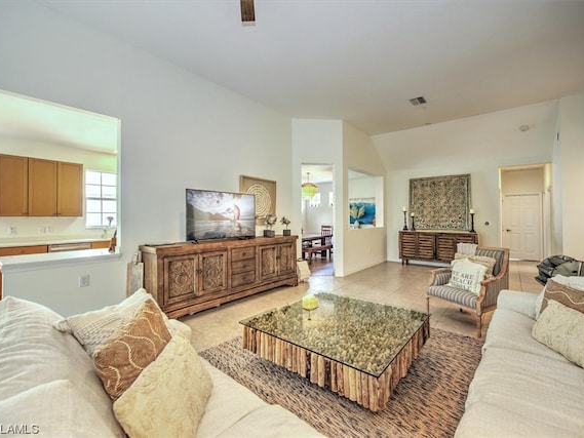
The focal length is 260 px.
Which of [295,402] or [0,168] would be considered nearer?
[295,402]

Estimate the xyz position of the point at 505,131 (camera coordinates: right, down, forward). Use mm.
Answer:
(4432, -1808, 5252)

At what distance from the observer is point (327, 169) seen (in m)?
7.79

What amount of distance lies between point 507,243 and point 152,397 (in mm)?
8948

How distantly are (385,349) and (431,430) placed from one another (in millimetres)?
464

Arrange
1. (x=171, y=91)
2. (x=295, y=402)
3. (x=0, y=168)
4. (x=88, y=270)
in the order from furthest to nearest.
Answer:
(x=0, y=168)
(x=171, y=91)
(x=88, y=270)
(x=295, y=402)

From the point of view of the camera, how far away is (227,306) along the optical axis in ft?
11.8

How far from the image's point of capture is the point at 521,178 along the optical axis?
690 centimetres

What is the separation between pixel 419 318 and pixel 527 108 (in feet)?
16.4

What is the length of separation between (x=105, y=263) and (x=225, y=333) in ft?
5.09

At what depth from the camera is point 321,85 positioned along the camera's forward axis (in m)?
3.88

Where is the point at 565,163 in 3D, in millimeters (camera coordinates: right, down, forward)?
(4384, -889, 4038)

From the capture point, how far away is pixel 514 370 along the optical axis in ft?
4.57

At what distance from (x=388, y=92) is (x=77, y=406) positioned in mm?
4695

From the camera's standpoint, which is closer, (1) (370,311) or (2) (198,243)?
(1) (370,311)

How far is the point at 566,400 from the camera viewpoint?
3.82ft

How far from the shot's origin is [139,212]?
3.17 meters

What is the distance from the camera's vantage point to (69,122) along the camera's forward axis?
12.6 ft

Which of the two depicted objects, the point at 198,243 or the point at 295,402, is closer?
the point at 295,402

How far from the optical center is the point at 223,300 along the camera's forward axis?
351 centimetres

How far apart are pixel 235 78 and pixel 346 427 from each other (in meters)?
4.08

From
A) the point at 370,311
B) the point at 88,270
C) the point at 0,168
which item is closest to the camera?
the point at 370,311

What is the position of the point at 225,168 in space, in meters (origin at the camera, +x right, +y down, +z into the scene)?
(-1.04, -0.79, 4.10)
